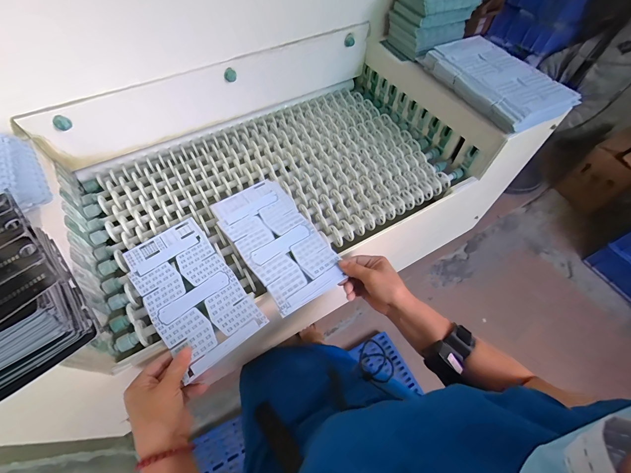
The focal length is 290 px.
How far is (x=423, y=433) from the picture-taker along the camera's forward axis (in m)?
0.24

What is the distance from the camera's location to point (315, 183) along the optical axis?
1.958 ft

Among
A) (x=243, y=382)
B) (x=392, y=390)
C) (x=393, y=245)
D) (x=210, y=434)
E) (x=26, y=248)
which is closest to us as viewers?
(x=26, y=248)

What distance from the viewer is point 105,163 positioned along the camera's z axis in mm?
607

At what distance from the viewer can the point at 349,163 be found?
622 millimetres

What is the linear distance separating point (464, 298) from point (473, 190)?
0.90 metres

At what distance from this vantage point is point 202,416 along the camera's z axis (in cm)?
124.3

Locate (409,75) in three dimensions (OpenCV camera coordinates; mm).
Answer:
(211, -365, 655)

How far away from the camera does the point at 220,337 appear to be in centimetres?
40.3

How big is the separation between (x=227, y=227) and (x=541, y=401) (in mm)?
449

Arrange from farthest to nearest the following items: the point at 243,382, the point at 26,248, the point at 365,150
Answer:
the point at 243,382, the point at 365,150, the point at 26,248

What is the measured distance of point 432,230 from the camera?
36.08 inches

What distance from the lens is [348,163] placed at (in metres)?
0.62

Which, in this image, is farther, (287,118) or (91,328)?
(287,118)

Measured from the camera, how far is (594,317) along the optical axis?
4.548 ft

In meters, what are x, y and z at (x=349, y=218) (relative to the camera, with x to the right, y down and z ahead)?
(0.065, -0.034, 0.544)

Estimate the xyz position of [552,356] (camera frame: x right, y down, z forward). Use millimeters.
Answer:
(1134, 575, 1383)

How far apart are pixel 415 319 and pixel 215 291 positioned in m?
0.30

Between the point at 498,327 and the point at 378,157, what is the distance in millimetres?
1276

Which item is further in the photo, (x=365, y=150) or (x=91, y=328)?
(x=365, y=150)

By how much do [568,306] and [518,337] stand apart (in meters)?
0.29

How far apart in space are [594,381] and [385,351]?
135.6cm

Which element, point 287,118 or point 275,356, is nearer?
point 287,118
